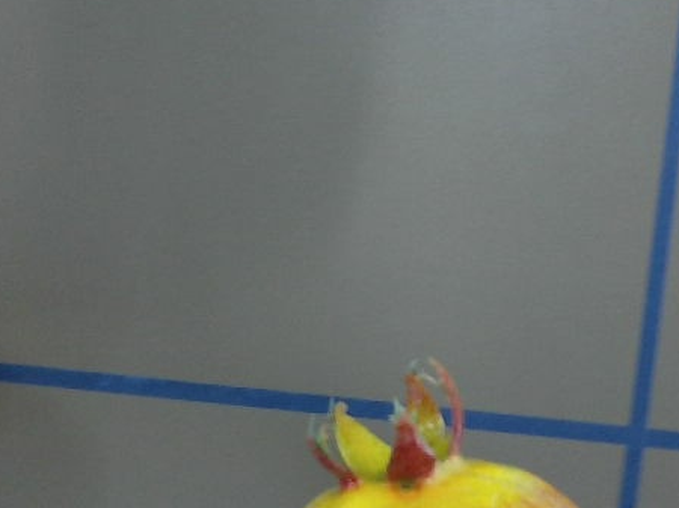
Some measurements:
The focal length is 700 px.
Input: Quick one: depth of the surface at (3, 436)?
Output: 0.376 m
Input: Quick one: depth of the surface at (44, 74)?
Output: 0.381 m
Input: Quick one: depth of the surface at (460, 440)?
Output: 0.376 m
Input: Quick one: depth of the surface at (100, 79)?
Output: 0.381 m
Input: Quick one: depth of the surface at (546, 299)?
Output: 0.377 m
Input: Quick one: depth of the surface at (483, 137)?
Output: 0.378 m
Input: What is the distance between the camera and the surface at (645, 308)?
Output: 0.376 m
